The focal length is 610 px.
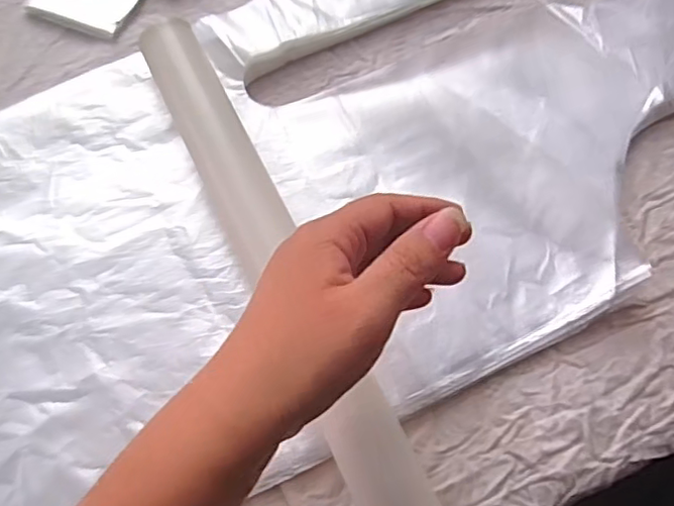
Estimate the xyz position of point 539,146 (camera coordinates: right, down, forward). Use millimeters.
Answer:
(130, -69, 399)

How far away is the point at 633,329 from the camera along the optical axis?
381 millimetres

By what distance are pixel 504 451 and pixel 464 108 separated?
21.7 centimetres

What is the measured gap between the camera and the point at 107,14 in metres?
0.45

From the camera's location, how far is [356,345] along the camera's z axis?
21.1 cm

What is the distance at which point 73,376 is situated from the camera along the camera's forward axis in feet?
1.16

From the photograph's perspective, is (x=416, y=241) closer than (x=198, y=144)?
Yes

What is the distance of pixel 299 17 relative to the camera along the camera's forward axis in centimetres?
43.0

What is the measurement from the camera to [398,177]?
399 millimetres

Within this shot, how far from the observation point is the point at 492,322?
371 millimetres

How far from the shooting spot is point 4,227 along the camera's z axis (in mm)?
387

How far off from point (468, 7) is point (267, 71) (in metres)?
0.16

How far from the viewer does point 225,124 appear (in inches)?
14.99

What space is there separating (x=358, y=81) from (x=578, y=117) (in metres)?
0.15

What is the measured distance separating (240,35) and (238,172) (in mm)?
116

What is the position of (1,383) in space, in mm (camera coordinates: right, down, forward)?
(-199, 77, 352)

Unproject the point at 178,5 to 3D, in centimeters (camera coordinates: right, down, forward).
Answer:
(-12.5, -19.4, 46.1)

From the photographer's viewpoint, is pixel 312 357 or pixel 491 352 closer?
pixel 312 357

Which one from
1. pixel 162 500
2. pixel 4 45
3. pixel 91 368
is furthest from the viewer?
pixel 4 45

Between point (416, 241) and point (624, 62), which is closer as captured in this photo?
point (416, 241)

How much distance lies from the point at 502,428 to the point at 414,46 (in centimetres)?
27.0

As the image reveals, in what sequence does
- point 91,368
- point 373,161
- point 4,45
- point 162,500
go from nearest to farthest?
point 162,500
point 91,368
point 373,161
point 4,45

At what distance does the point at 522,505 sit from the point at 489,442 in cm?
3.7
